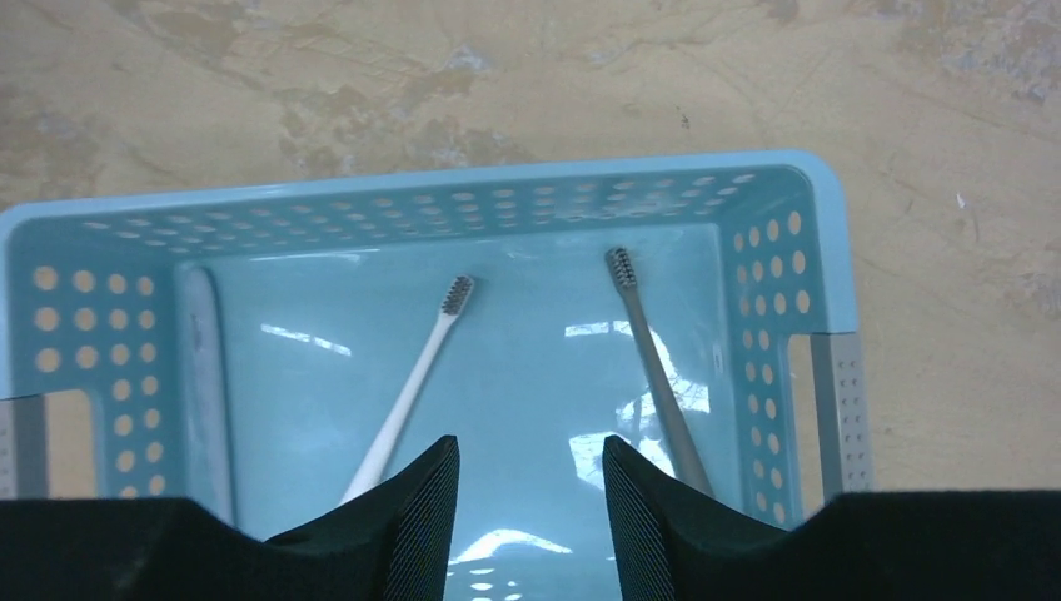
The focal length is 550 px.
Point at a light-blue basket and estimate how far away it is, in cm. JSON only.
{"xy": [240, 299], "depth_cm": 26.0}
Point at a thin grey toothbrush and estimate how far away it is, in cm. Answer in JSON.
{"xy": [665, 397], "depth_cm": 26.4}
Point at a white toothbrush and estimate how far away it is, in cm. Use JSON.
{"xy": [377, 457], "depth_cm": 25.9}
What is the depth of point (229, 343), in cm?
26.1
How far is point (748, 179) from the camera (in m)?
0.20
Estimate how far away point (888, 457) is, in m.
0.27
